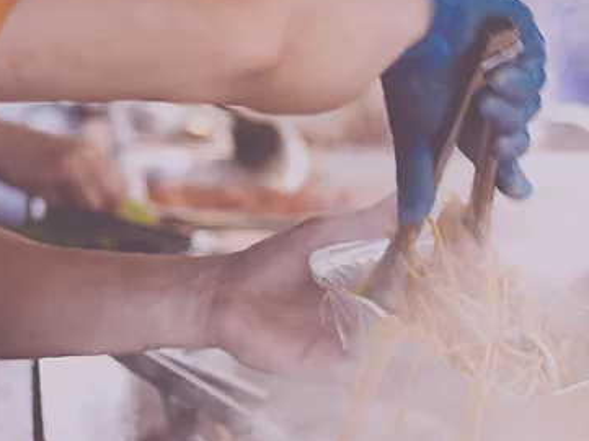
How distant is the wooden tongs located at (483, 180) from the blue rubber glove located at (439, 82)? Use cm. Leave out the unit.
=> 9.3
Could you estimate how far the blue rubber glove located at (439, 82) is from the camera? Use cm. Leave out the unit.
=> 118.5
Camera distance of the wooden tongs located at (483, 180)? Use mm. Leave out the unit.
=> 1241
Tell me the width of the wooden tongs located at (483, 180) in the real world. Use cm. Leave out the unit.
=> 4.3
